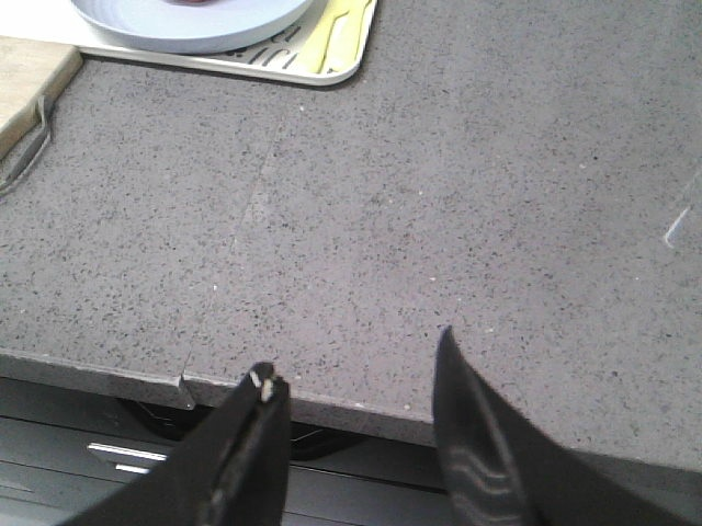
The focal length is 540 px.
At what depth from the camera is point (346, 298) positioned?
0.32m

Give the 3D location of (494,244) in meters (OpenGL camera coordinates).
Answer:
(0.094, 0.003, -0.348)

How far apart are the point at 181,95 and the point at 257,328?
8.61 inches

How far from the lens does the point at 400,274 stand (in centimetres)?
33.1

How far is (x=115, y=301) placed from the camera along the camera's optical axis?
316 millimetres

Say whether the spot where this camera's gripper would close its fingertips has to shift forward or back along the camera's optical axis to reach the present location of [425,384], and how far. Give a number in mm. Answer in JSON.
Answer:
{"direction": "forward", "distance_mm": 174}

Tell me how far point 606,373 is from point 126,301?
0.894 feet

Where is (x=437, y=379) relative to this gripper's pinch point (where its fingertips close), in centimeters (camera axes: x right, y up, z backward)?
(1.5, 0.6, 0.7)

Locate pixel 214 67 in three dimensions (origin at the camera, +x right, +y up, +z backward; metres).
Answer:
(-0.106, 0.146, -0.434)

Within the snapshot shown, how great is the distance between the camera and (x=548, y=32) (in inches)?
19.41

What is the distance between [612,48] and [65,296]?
0.48 m

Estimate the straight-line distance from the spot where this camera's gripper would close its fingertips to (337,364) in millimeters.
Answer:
182

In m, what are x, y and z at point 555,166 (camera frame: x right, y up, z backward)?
(0.150, 0.061, -0.391)

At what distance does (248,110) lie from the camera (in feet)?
1.37

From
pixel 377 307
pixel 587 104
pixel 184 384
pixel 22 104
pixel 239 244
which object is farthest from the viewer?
pixel 587 104

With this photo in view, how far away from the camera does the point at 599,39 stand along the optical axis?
0.49 m

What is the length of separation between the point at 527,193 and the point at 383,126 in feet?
0.38

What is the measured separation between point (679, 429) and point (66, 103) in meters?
0.46

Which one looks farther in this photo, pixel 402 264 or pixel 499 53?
pixel 499 53

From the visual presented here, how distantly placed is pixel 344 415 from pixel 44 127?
29.7cm

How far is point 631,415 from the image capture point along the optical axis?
28.3 centimetres

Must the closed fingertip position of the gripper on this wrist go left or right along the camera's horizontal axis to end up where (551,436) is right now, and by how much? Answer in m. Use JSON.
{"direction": "right", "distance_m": 0.100}

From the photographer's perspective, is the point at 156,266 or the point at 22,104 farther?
the point at 22,104

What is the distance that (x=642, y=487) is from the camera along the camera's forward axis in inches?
11.32

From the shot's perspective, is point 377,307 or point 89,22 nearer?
point 377,307

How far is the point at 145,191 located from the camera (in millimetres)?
366

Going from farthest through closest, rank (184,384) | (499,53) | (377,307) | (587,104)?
(499,53) > (587,104) > (377,307) > (184,384)
